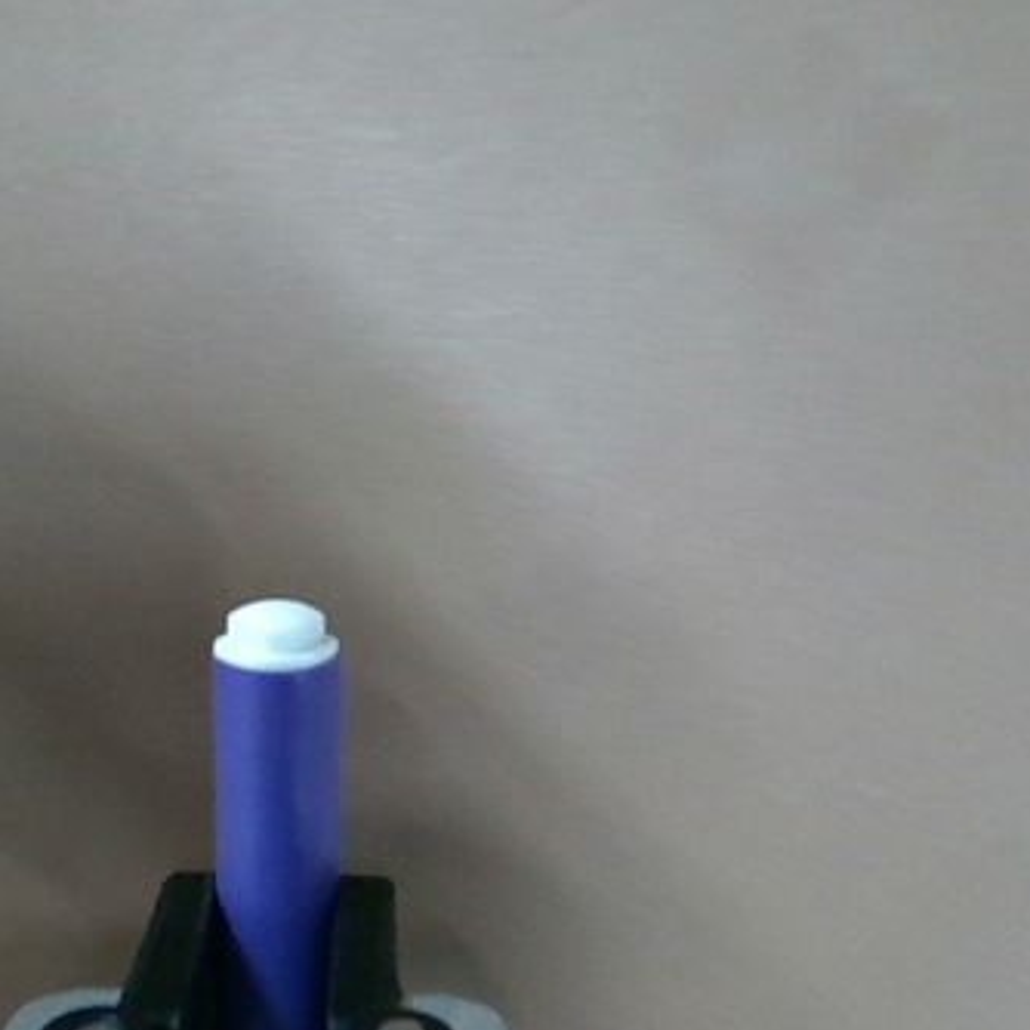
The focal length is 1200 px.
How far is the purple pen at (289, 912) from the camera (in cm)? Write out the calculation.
True size ~ 1.3 cm
Opposite edges: (223, 912), (328, 912)
Size in pixels = 328 - 223 = 105 px
Distance from the camera = focal length * true size / size in pixels = 1200 * 1.3 / 105 = 14.9 cm
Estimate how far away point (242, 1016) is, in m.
0.147
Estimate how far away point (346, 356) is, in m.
0.148
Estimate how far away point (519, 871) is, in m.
0.159
